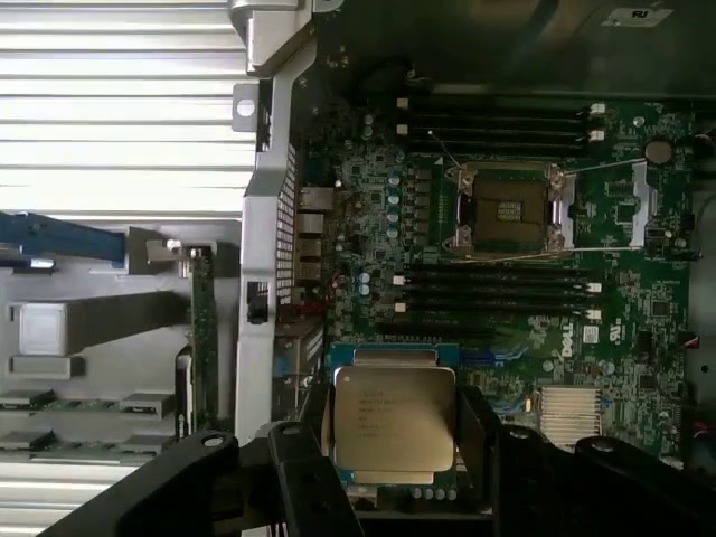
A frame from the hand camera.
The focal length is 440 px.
**Please tell me the depth of the spot at (x=286, y=72) as seen from the camera. In centimetres, please. Return JSON.**
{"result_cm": 22.0}

**Which is nearer in depth, the spot at (x=611, y=443) or the spot at (x=471, y=257)? Return JSON.**
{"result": "spot at (x=611, y=443)"}

**Report the depth value at the spot at (x=256, y=373). In centimetres, please. Return JSON.**
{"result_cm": 20.5}

**What's the distance from my viewpoint to the spot at (x=387, y=311), in centimetres? Return JSON.**
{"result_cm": 35.4}

**What is the depth value of the spot at (x=182, y=314), in centimetres? Return JSON.**
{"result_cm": 37.3}

**depth of the spot at (x=415, y=122)
In centimetres, please. Return JSON.**
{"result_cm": 34.8}

